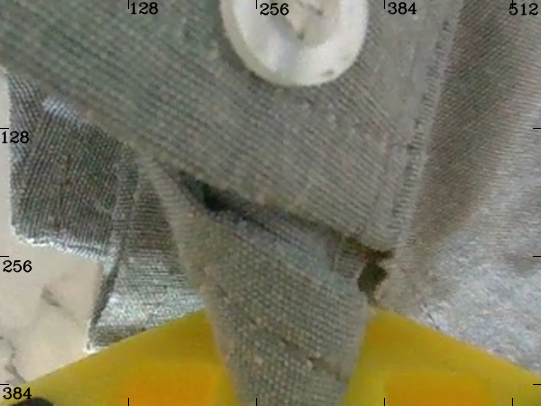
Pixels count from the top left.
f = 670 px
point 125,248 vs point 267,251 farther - Point 125,248
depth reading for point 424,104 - 7 centimetres
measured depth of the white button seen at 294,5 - 6 centimetres
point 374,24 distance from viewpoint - 6 centimetres
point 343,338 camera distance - 6 centimetres
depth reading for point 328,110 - 6 centimetres
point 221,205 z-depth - 6 centimetres
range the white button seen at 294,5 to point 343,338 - 3 centimetres
